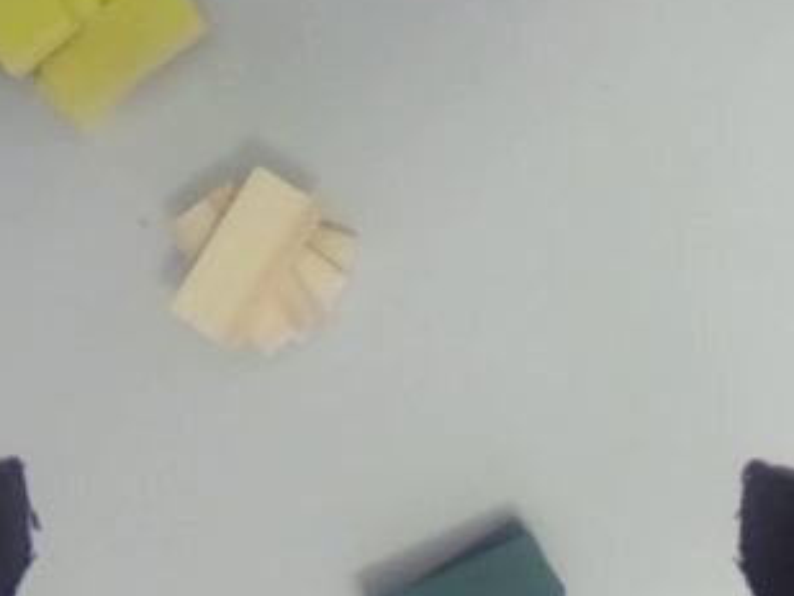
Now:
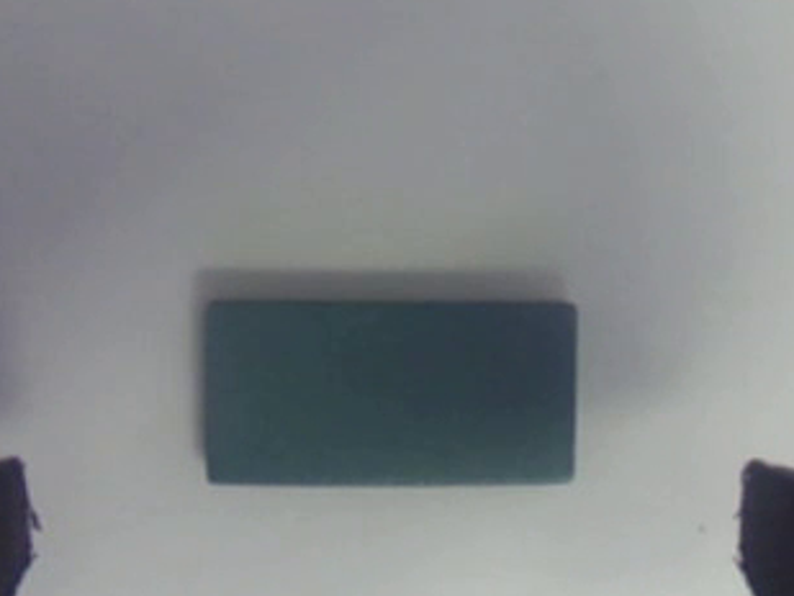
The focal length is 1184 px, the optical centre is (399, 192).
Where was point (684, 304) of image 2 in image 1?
out of view
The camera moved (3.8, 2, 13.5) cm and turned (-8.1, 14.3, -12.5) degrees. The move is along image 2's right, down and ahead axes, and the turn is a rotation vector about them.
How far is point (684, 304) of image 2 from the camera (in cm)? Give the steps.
Same point in image 1: out of view, so can't triangulate
Depth ≈ 14.0 cm
